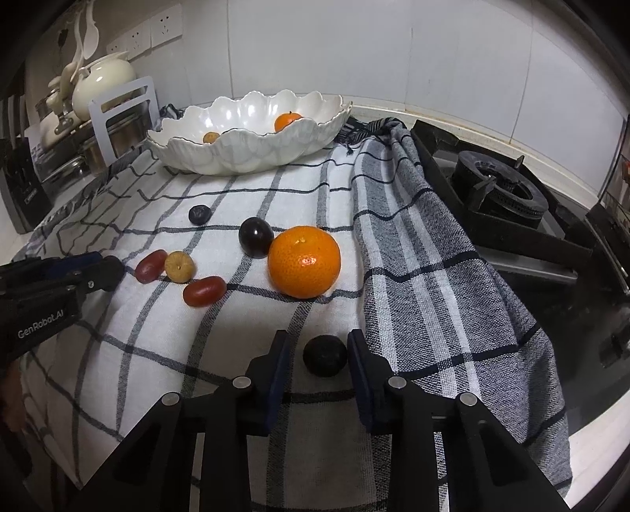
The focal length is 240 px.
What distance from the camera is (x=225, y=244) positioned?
18.3cm

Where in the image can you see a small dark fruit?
(325, 355)

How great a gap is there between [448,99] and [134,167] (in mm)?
574

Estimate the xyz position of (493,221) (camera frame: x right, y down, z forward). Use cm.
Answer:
(12.2, -3.4, 13.5)

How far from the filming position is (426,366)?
0.112 metres

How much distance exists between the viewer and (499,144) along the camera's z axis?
348 mm

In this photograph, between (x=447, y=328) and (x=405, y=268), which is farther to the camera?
(x=405, y=268)

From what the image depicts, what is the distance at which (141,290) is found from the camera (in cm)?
15.0

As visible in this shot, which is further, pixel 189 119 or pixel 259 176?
pixel 189 119

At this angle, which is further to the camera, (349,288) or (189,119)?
(189,119)

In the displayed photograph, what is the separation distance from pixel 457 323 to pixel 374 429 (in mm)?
89

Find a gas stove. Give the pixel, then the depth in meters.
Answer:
[500,197], 0.166 meters

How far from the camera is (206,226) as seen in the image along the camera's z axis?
198 millimetres

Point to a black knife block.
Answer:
(19, 193)

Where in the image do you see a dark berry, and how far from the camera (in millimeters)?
(199, 214), 194 millimeters

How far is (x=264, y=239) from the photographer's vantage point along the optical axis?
0.538ft

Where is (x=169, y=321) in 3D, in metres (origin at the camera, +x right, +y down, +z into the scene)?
(-0.098, 0.033, 0.136)

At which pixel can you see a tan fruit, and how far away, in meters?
[179, 266], 0.146 meters

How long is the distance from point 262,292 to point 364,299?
0.214 feet

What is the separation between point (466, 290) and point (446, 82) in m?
0.423

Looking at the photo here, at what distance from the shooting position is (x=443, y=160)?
0.268m

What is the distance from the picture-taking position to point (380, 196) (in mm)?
214
